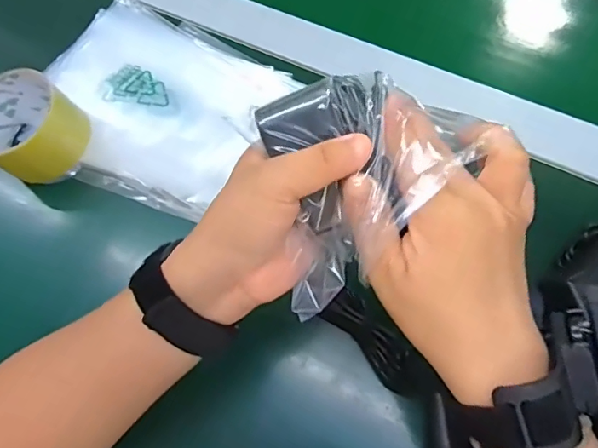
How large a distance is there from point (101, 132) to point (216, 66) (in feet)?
0.397

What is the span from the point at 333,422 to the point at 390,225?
206mm

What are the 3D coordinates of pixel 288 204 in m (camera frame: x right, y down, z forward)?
(-0.005, -0.010, 0.244)

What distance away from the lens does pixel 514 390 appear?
225mm

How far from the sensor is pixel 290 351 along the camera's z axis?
391mm

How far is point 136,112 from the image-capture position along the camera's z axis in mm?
447

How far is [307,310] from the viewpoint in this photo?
0.904ft

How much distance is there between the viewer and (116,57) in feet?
1.533

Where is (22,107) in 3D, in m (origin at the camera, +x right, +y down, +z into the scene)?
(-0.252, -0.107, 0.442)

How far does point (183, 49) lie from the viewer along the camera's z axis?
45.9 centimetres

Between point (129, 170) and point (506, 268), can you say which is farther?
point (129, 170)

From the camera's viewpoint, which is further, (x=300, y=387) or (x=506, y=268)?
(x=300, y=387)

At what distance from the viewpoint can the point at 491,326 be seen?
0.764 feet

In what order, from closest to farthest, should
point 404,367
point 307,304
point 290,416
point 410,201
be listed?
1. point 410,201
2. point 307,304
3. point 404,367
4. point 290,416

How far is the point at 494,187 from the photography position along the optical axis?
0.799ft

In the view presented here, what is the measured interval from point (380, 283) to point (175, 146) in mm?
256

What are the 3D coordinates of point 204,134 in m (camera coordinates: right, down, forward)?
(-0.082, -0.079, 0.429)

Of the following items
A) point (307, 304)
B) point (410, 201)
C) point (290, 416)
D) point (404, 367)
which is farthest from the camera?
point (290, 416)

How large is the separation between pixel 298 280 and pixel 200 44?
0.948 feet

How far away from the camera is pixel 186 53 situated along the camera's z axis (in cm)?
45.7

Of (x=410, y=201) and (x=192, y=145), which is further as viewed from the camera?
(x=192, y=145)

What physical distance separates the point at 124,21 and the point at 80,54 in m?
0.055

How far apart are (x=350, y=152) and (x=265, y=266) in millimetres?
72
